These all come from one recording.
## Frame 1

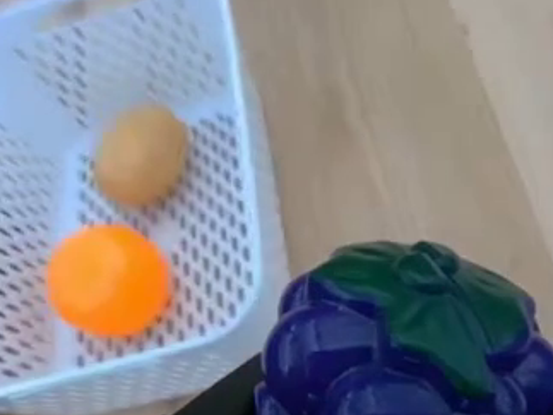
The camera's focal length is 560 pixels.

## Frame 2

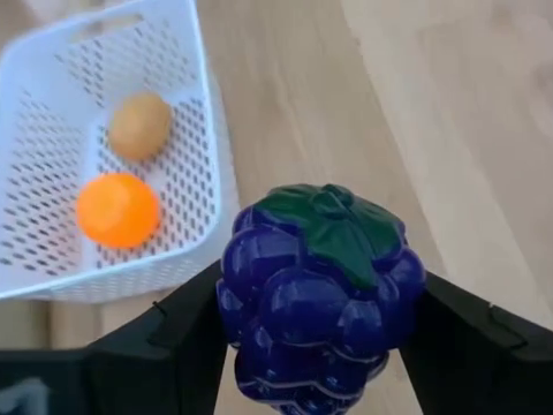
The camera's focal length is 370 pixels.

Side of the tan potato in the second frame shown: left.
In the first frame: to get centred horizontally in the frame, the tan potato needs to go right.
